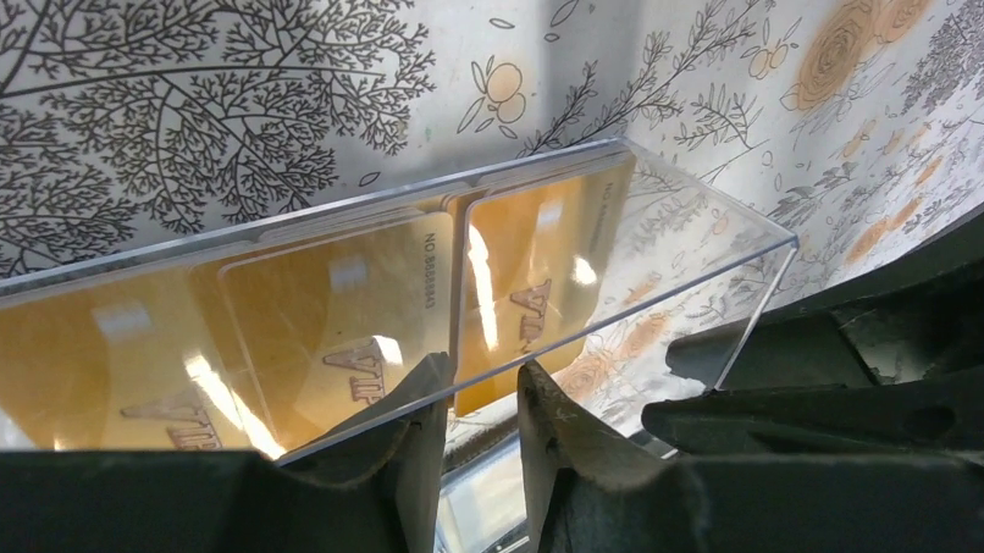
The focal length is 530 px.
If a tape measure were stretched from the glossy gold card at 94,359 to the gold credit card at 338,304, which way would it unroll in the image, left or right?
Right
To tow the glossy gold card at 94,359 closer to the centre of the photo, which side of it should the rope be tied to, left or right?
Right
